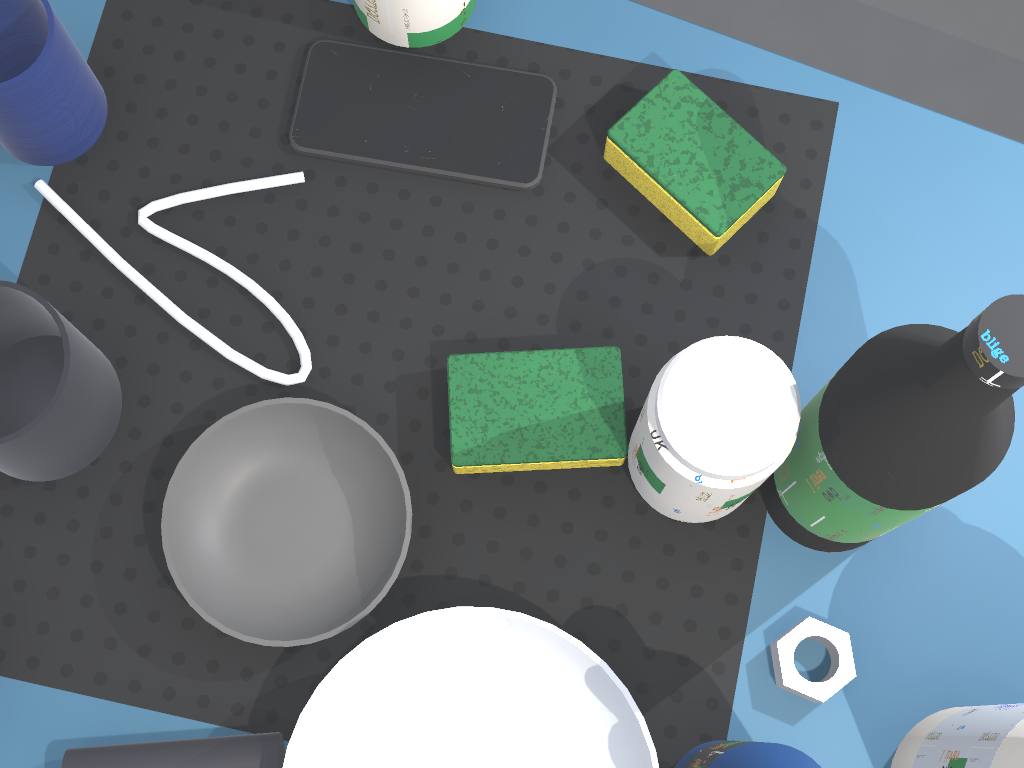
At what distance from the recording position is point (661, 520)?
30.44 inches

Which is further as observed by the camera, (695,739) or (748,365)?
(695,739)

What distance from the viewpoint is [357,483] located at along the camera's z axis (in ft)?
2.529

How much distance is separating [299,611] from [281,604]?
0.45 inches

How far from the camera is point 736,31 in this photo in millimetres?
1668

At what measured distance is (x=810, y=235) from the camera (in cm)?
81.3

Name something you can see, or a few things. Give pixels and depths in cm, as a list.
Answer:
- phone (423, 115): 82.2 cm
- bowl (286, 522): 76.8 cm

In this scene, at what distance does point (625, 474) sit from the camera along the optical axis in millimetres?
779

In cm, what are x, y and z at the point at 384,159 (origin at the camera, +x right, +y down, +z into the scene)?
(-7.4, -13.0, 81.5)

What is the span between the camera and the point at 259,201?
2.682 ft

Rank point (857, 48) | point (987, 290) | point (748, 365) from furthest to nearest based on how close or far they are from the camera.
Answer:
point (857, 48) > point (987, 290) > point (748, 365)

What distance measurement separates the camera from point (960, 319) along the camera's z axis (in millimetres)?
801

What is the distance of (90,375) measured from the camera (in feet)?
2.392

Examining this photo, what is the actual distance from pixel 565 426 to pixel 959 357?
28.4cm

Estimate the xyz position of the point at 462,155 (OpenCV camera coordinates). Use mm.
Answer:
(-29, -133, 816)

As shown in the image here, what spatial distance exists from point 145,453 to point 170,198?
149 mm

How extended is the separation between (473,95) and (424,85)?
3.0cm

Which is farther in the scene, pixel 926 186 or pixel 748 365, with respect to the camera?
pixel 926 186
